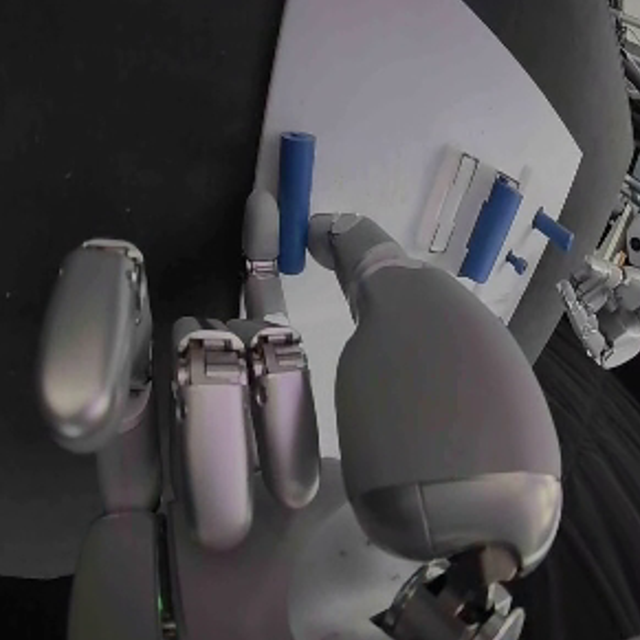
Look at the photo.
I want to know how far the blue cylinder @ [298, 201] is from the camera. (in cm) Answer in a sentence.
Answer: The depth is 11.8 cm.
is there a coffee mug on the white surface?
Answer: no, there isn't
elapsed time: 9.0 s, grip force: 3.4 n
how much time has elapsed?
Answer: 9.0 s
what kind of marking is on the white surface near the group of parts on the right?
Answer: a thin dark rectangular outline
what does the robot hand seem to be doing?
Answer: picking up or placing a blue cylinder
